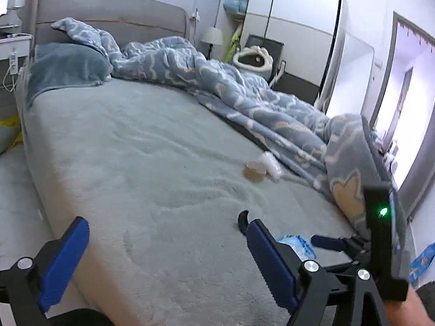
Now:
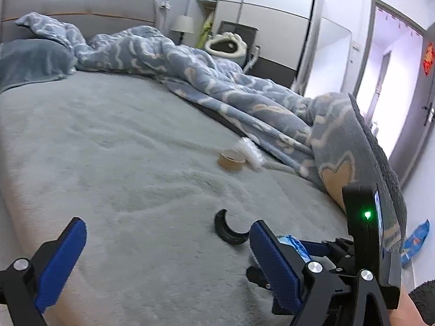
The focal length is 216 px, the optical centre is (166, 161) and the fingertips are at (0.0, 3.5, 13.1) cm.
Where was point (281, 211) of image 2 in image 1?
[293, 216]
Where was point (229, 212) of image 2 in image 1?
[250, 213]
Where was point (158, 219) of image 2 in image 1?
[193, 215]
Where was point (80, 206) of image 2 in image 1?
[127, 201]
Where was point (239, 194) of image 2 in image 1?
[259, 200]
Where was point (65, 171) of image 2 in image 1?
[112, 171]
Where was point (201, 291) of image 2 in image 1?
[225, 272]
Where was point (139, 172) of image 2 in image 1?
[176, 176]
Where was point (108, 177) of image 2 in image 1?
[150, 179]
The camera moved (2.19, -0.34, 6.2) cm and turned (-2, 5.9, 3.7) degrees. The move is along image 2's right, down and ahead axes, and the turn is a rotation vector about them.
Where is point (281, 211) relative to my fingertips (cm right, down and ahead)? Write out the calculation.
Match in image 1: (293, 216)
Lens distortion: too large to triangulate
Depth: about 30.3 cm
Right of the camera: about 18.4 cm
Down from the camera: about 8.0 cm
From the fingertips = (right, down, depth) - fingertips = (18.4, 8.0, 30.3) - (0.0, 3.5, 13.1) = (18.4, 4.5, 17.2) cm
Between the fingers? no
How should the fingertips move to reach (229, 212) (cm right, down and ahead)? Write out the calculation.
Match in image 1: (250, 213)
Lens distortion: too large to triangulate
Depth: about 28.5 cm
Right of the camera: about 8.7 cm
Down from the camera: about 7.2 cm
From the fingertips = (right, down, depth) - fingertips = (8.7, 7.2, 28.5) - (0.0, 3.5, 13.1) = (8.7, 3.7, 15.4) cm
Between the fingers? no
